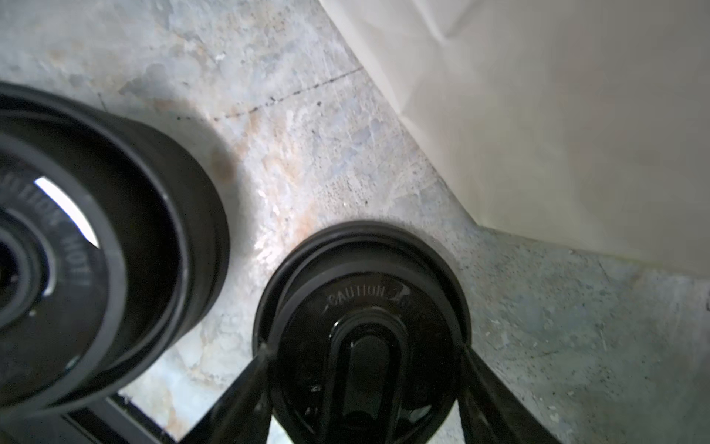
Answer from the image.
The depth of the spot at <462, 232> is 0.112 m.
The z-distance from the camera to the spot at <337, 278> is 0.086 m.
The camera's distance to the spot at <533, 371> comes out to 0.123 m.
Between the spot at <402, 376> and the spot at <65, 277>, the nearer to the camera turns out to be the spot at <65, 277>.
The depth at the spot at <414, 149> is 0.107 m.
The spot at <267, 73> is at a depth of 0.099 m.
